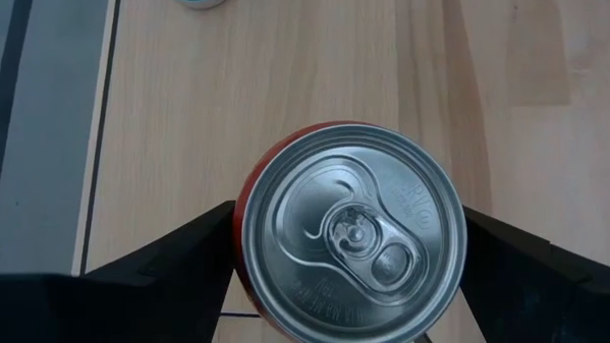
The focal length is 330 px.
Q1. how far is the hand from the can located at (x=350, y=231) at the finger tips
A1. 27 mm

